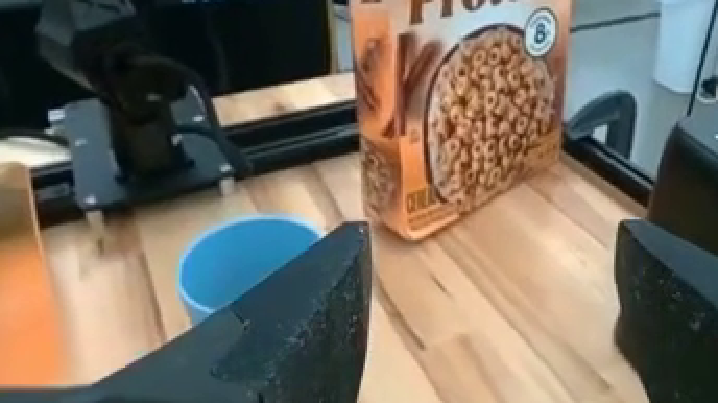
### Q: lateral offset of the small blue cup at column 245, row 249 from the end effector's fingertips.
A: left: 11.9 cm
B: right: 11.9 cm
A: left: 11.9 cm

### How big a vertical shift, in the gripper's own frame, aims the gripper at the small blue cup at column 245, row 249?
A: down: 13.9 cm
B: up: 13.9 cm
A: down: 13.9 cm

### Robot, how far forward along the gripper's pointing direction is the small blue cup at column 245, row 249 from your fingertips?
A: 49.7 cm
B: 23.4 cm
B: 23.4 cm

